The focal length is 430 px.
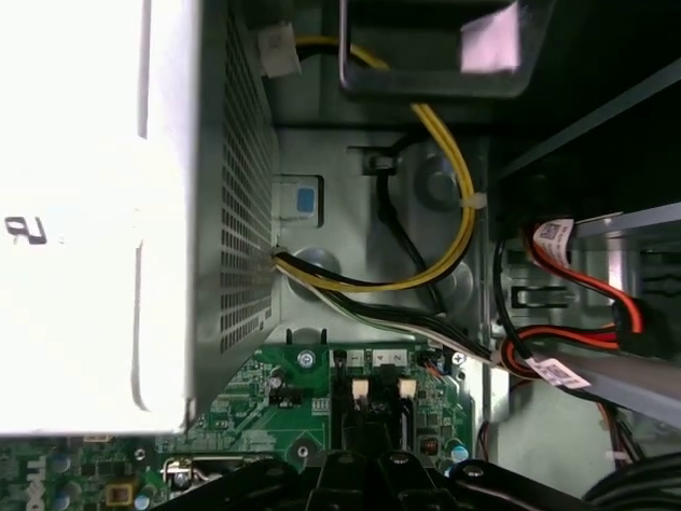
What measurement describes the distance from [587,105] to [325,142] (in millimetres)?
117

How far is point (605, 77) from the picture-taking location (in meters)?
0.148

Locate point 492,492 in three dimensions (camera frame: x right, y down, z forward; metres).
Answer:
(0.035, 0.054, 0.096)

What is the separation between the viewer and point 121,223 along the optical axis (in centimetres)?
6.0

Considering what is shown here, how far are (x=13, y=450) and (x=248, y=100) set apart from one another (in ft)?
0.639

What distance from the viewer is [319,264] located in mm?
214

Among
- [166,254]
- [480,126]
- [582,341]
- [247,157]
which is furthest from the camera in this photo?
[480,126]

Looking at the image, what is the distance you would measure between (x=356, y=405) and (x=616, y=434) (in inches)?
4.15

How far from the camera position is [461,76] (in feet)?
0.227

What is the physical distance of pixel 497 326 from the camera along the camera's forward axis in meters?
0.211

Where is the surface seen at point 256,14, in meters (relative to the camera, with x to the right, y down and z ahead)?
(-0.023, -0.066, 0.117)

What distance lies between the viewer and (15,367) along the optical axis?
2.32 inches

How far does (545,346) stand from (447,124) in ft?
0.364

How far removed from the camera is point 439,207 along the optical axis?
0.719 ft

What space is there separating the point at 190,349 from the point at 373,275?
0.521 feet

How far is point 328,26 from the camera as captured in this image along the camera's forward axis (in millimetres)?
123

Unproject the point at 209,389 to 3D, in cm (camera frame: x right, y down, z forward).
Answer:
(-2.2, 2.2, 7.1)

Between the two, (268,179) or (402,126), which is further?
(402,126)

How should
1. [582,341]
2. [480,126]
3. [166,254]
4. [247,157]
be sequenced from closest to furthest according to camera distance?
[166,254]
[247,157]
[582,341]
[480,126]

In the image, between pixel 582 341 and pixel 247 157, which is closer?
pixel 247 157

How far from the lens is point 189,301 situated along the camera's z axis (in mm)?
61

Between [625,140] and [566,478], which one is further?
[566,478]

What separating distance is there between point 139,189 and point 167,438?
0.171 meters
